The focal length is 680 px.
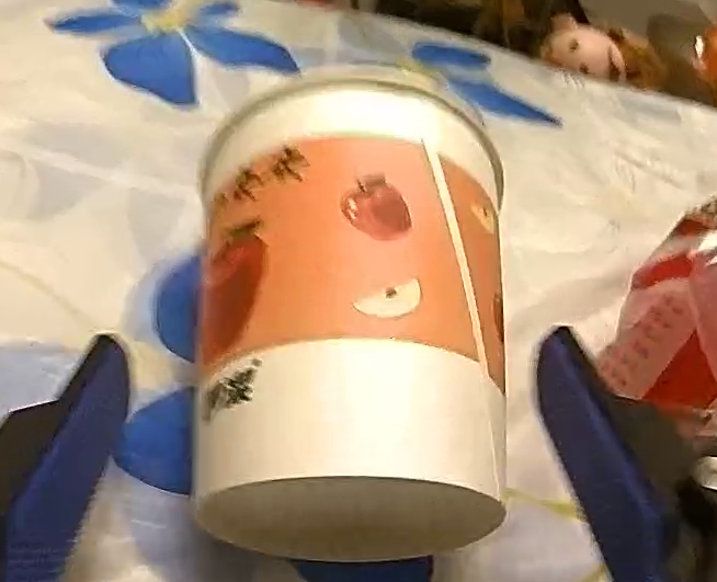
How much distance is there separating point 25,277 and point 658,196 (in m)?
0.209

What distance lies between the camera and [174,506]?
126mm

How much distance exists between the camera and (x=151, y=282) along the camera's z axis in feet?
0.530

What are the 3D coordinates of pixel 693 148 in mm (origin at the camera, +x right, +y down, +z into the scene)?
(146, -57, 260)

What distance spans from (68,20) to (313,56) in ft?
0.337

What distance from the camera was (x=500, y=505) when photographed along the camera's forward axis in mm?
101

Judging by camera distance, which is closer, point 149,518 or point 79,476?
point 79,476

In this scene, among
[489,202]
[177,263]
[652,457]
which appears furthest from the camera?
[177,263]

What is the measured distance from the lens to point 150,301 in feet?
0.517

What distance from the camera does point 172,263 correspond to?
167mm

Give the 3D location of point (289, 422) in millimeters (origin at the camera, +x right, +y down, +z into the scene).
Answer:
(-10, 19, 97)

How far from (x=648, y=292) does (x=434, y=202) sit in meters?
0.060

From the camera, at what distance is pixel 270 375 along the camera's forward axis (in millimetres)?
102

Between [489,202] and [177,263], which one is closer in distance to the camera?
[489,202]

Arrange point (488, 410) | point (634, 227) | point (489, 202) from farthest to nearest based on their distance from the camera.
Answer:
point (634, 227), point (489, 202), point (488, 410)

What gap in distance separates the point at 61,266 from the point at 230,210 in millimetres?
59

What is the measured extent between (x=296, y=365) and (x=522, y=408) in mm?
81

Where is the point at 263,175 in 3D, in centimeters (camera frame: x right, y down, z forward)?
(-1.8, -2.2, 12.4)

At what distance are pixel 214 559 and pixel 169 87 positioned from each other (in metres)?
0.162

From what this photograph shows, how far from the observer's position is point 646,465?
8.2 cm

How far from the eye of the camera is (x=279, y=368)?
102 mm

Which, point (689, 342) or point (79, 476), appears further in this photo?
point (689, 342)

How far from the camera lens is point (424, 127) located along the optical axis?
126 mm
